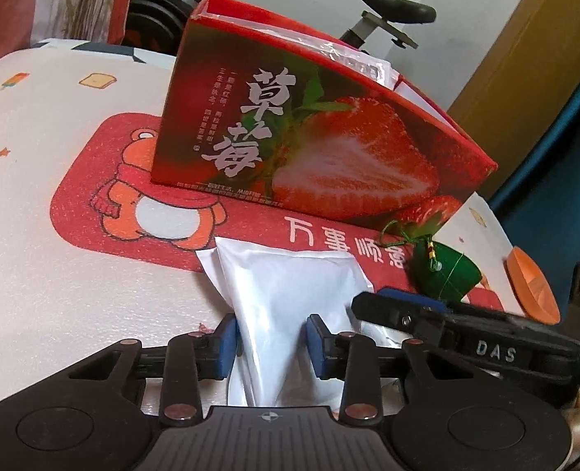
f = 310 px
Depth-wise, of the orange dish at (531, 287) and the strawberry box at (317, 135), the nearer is the strawberry box.
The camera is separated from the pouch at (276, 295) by 16.6 centimeters.
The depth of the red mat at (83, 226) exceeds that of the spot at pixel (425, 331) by 2.3 centimeters.
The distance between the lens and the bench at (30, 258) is 13.4 centimeters.
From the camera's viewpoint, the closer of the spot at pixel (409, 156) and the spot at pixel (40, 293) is the spot at pixel (40, 293).
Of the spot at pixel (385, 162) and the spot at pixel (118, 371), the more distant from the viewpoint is the spot at pixel (385, 162).
